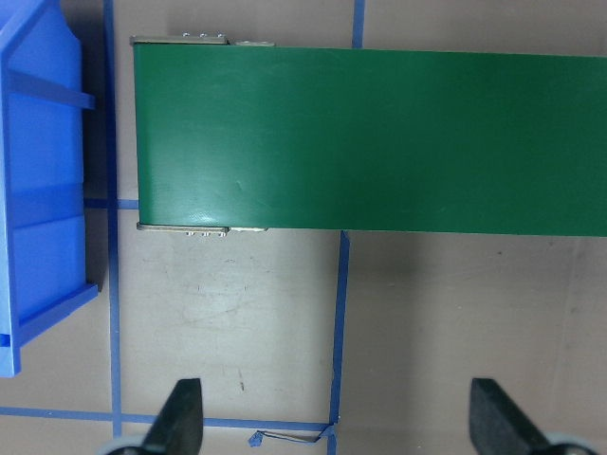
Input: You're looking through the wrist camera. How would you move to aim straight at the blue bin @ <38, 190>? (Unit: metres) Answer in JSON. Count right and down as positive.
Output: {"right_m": -0.237, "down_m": -0.066}
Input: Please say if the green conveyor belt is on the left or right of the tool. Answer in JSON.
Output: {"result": "right"}
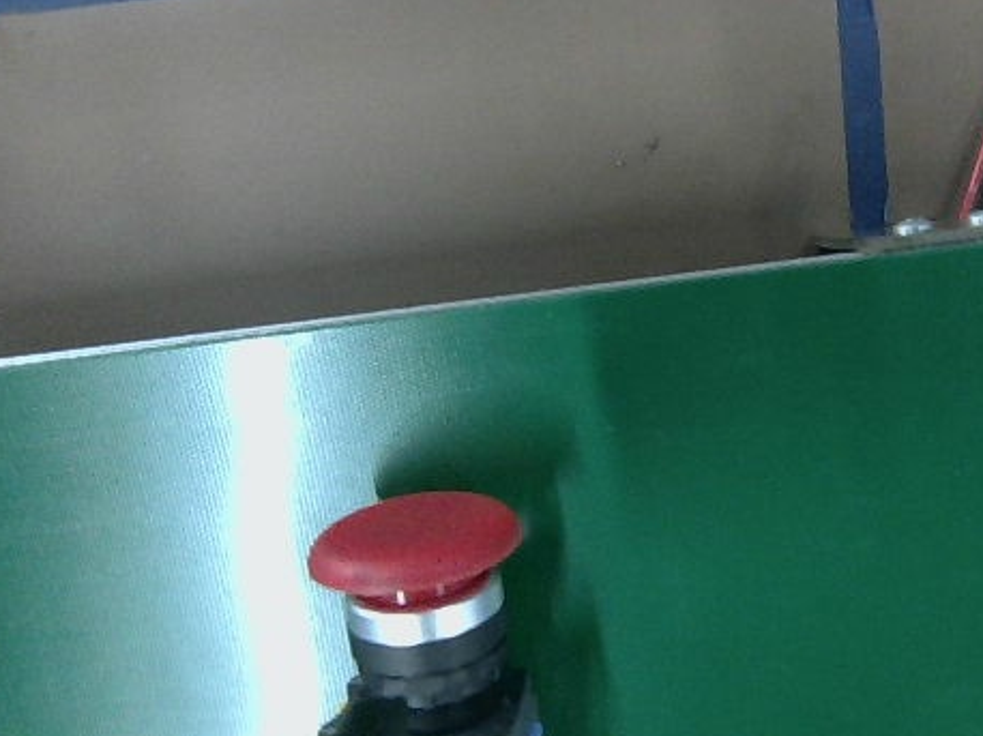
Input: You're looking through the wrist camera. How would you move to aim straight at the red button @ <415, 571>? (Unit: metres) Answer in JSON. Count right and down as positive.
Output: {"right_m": -0.051, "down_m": -0.016}
